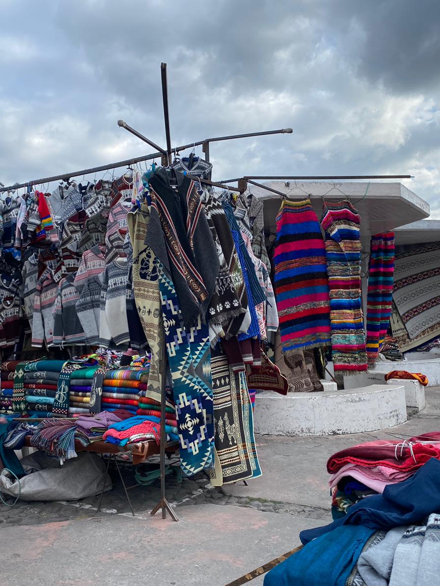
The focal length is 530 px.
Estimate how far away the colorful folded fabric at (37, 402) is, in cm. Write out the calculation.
Endpoints: (24, 400), (53, 403)
Physical size ≈ 27.6 cm
Size in pixels = √((53 − 24)² + (403 − 400)²) = 29 px
Depth = focal length × physical size ÷ size in pixels = 530 × 27.6 ÷ 29 = 504.4 cm
